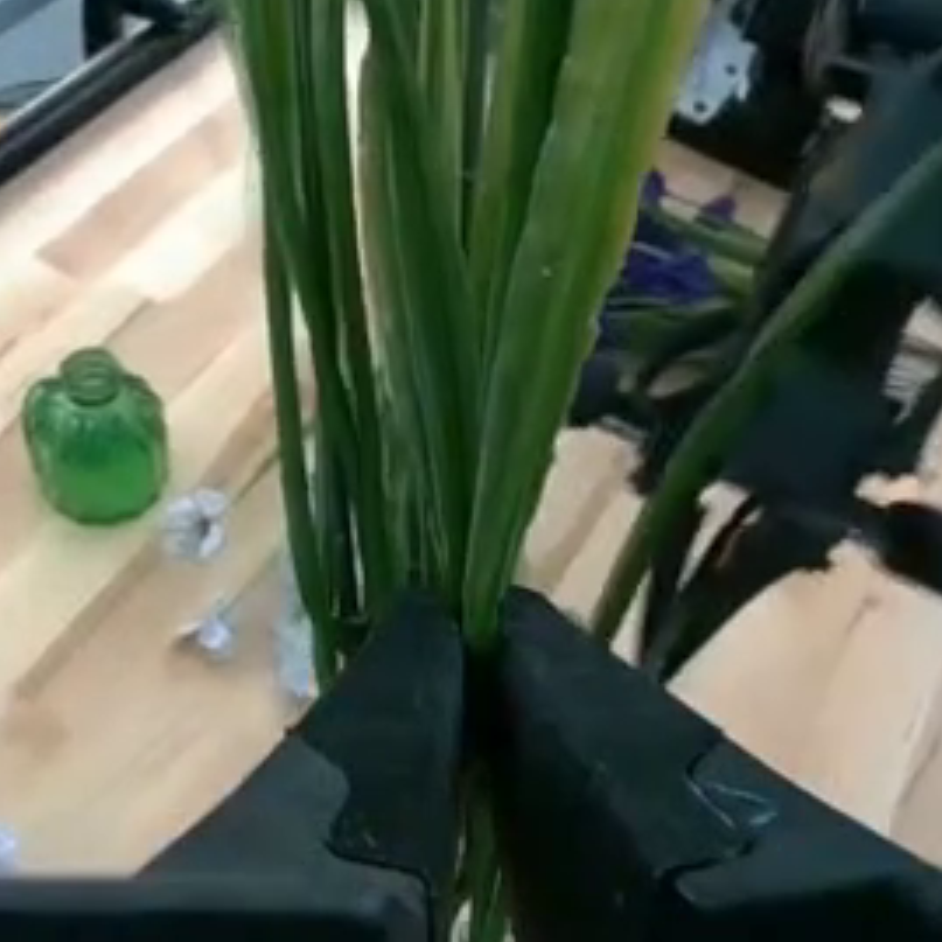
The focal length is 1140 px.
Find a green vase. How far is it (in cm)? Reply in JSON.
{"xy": [96, 432], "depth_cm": 51.7}
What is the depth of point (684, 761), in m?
0.071
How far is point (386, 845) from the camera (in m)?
0.060
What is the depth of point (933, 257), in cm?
31.9
